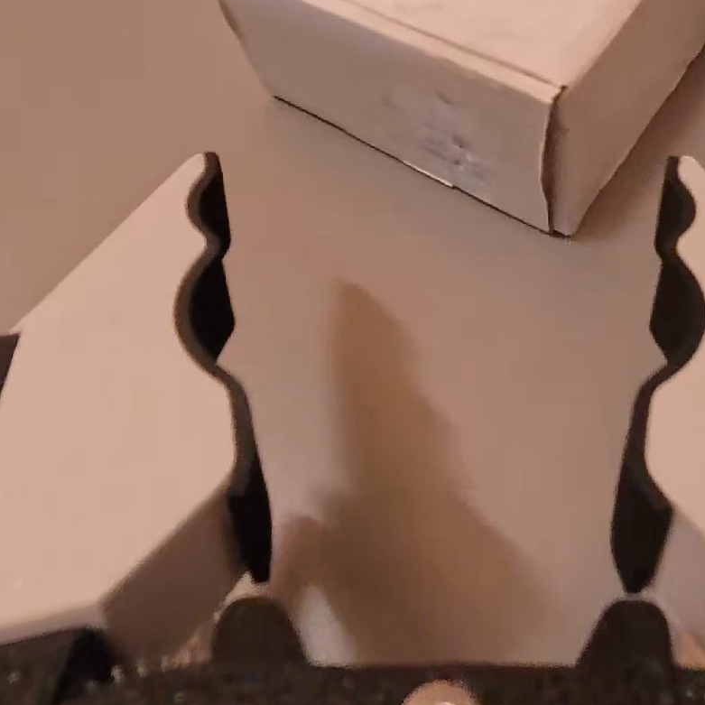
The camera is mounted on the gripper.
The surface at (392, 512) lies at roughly 17.0 centimetres from the camera.
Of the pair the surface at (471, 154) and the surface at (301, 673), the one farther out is the surface at (471, 154).
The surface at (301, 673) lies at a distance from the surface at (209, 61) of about 22.1 centimetres.
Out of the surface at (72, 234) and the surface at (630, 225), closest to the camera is the surface at (630, 225).
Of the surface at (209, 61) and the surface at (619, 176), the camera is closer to the surface at (619, 176).
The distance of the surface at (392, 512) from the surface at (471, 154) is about 8.5 centimetres.
